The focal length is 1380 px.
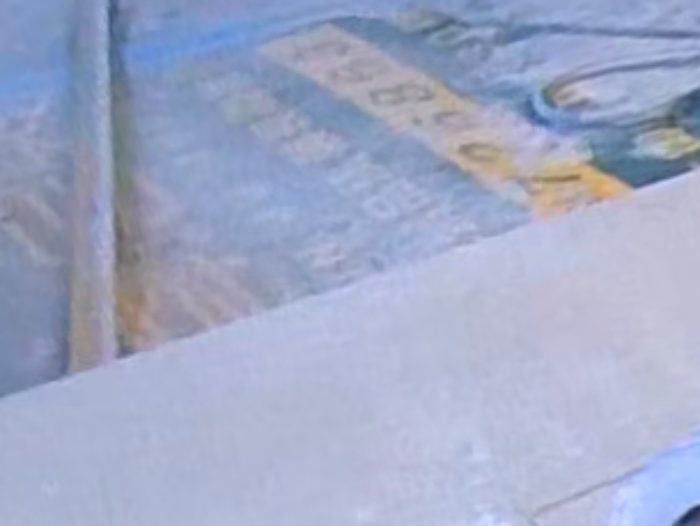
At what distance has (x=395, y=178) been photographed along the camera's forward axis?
77.2 cm

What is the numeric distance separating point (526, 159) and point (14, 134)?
1.011 ft

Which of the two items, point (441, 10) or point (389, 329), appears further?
point (441, 10)

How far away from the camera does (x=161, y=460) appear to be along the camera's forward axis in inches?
18.48

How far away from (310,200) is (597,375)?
0.273m

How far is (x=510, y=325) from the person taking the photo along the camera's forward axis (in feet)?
1.799

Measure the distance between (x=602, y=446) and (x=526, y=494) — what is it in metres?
0.039

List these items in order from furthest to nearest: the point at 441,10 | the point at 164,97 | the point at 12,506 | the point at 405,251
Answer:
the point at 441,10 → the point at 164,97 → the point at 405,251 → the point at 12,506

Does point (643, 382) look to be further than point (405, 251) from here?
No

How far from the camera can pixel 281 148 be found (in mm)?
805

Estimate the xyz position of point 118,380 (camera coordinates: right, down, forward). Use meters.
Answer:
(-0.087, 0.044, 0.513)

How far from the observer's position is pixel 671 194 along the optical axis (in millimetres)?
644

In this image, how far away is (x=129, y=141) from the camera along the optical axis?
80.8 centimetres

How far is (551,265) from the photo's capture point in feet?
1.936

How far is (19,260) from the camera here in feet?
2.297

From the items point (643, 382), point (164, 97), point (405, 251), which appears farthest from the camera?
point (164, 97)

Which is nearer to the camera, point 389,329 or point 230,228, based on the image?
point 389,329

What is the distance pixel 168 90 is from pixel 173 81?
0.63 inches

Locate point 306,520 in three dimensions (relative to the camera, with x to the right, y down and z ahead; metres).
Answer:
(-0.014, 0.084, 0.444)

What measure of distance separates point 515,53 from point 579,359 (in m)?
0.435

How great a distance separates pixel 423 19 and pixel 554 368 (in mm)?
502

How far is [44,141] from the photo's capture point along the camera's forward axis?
0.819 metres

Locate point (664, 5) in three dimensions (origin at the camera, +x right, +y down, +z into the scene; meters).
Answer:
(0.220, -0.179, 0.976)
